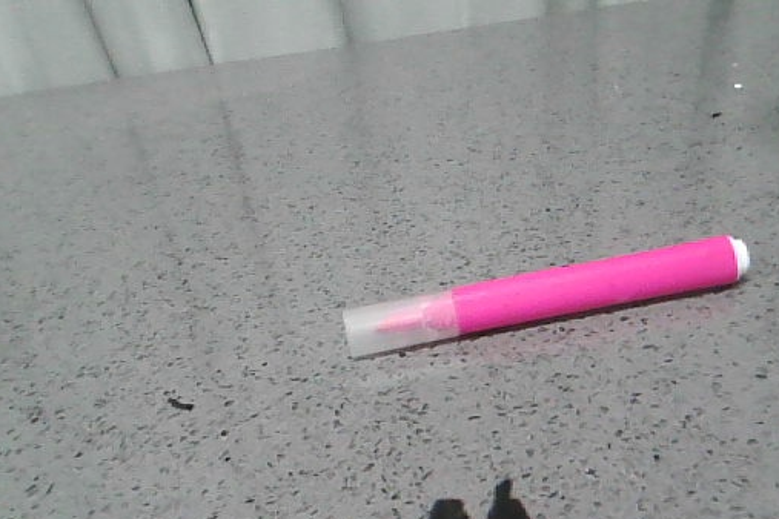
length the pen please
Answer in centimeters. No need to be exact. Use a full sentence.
The length of the pen is about 13 cm.
